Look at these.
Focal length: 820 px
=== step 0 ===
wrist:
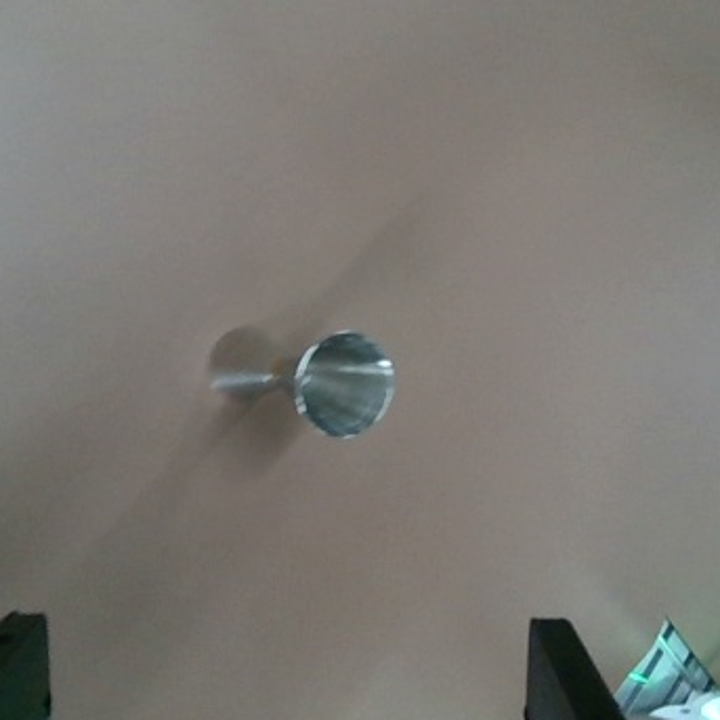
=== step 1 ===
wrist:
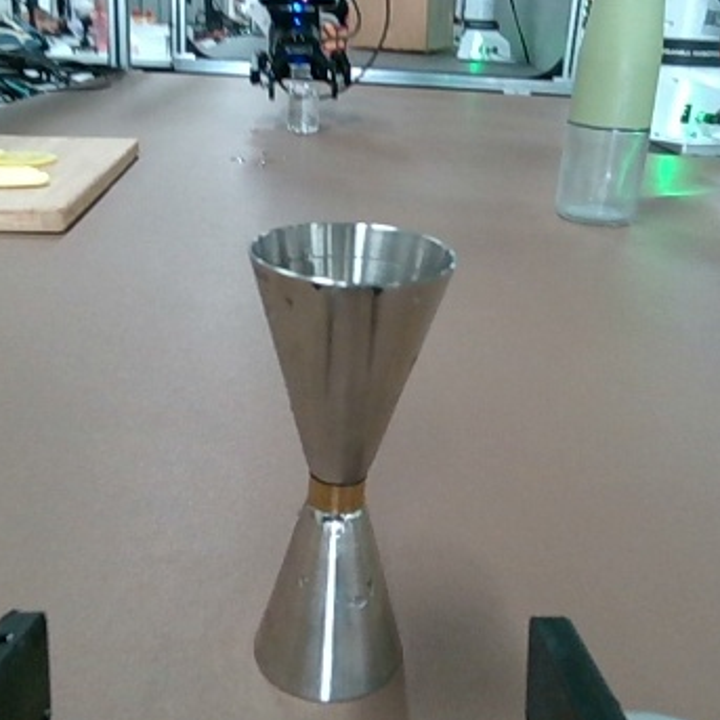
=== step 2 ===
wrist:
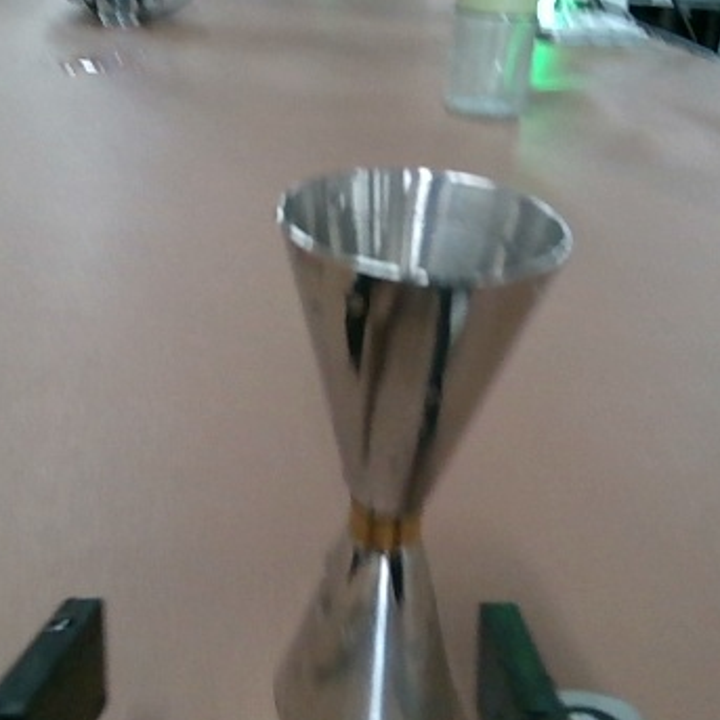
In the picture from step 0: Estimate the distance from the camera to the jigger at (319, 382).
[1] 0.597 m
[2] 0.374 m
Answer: 2
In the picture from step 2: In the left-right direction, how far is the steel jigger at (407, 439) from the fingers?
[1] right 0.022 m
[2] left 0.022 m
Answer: 1
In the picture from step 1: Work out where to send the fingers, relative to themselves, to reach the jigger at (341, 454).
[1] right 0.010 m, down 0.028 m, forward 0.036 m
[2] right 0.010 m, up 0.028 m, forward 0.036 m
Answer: 2
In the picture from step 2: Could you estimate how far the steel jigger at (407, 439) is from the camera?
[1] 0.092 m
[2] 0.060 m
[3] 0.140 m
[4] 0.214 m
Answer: 3
